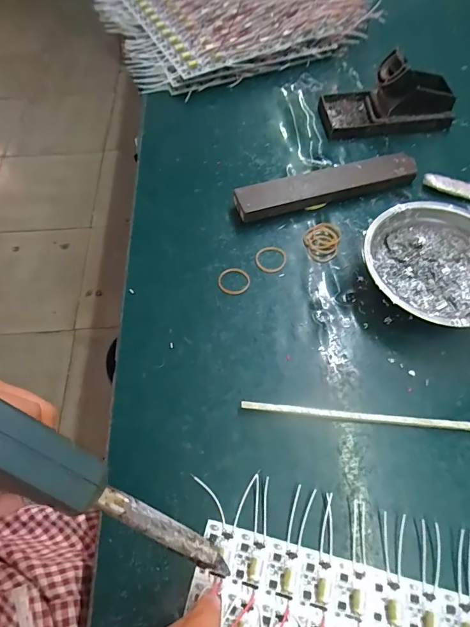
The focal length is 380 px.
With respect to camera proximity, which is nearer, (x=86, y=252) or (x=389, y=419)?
(x=389, y=419)

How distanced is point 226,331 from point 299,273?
92 mm

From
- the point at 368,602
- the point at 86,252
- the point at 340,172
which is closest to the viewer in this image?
the point at 368,602

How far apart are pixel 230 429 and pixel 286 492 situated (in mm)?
61

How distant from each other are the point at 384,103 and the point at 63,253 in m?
1.256

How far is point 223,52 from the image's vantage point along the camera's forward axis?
0.479m

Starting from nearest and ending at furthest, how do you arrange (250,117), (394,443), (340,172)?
(394,443) < (340,172) < (250,117)

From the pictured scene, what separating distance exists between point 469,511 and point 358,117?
1.398 ft

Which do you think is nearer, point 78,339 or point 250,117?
point 250,117

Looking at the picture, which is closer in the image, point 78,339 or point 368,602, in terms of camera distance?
point 368,602

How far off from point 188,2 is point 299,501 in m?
0.614

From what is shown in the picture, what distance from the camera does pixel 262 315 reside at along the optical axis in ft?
1.128

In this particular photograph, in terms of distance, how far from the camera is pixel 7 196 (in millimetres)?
1442

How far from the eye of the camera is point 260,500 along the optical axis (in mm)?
271

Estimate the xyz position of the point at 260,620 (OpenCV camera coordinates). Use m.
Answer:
(0.016, 0.194, 0.240)

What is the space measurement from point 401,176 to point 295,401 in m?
0.267

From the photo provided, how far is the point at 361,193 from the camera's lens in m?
0.403

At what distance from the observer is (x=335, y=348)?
32.8cm

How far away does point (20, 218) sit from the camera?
4.706ft

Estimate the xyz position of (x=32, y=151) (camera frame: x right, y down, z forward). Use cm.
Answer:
(-80.6, -64.6, 151.3)

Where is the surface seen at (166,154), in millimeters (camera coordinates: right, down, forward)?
(-79, -185, 440)

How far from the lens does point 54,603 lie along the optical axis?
0.294 metres

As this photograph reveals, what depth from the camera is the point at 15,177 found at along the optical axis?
147.7cm
